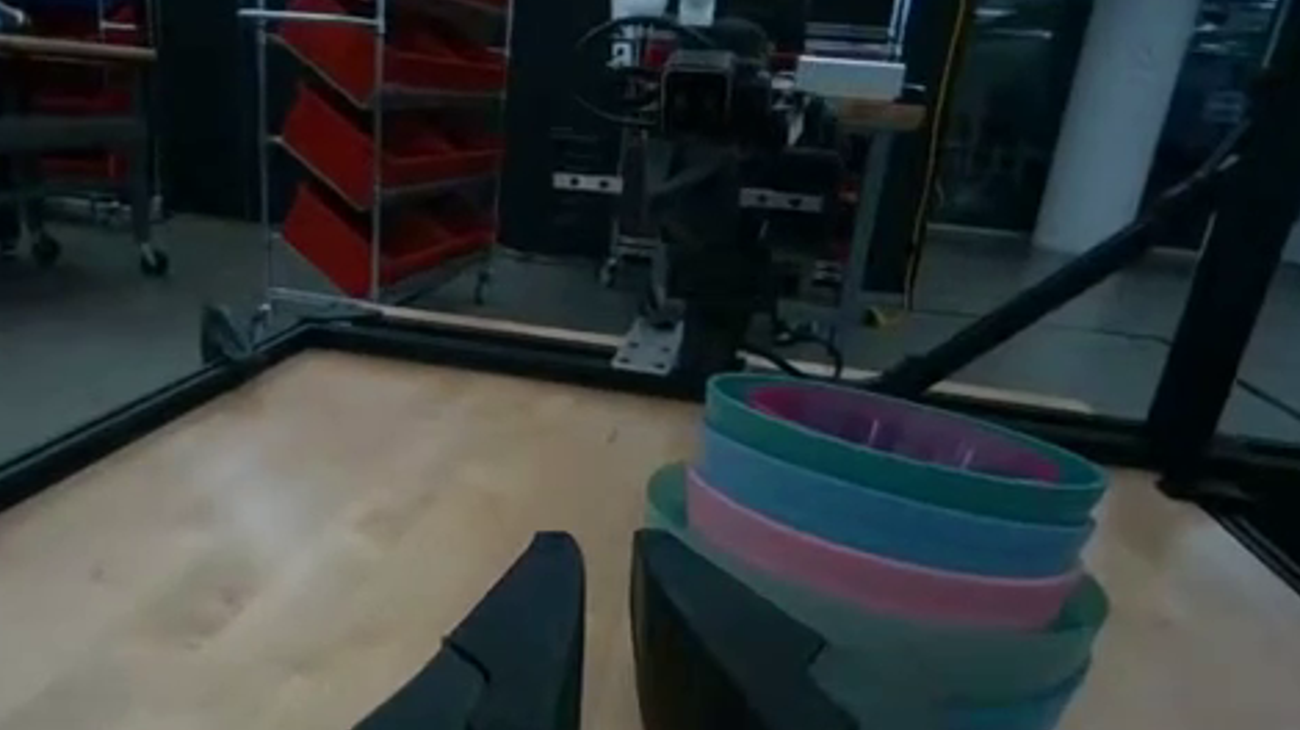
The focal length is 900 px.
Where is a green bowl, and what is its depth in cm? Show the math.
Pixel: (1022, 501)
Endpoints: (710, 400), (1099, 498)
Size in the image = sqrt((1099 - 710)^2 + (498 - 400)^2) = 401 px
Physical size: about 13.3 cm
Depth = focal length * physical size / size in the image = 900 * 13.3 / 401 = 29.9 cm
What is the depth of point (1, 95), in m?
3.600
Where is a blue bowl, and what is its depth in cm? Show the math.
Pixel: (911, 532)
Endpoints: (698, 467), (1073, 562)
Size in the image = sqrt((1073 - 698)^2 + (562 - 467)^2) = 387 px
Physical size: about 12.7 cm
Depth = focal length * physical size / size in the image = 900 * 12.7 / 387 = 29.5 cm
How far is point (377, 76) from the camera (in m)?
2.915
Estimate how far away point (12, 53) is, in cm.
348.4
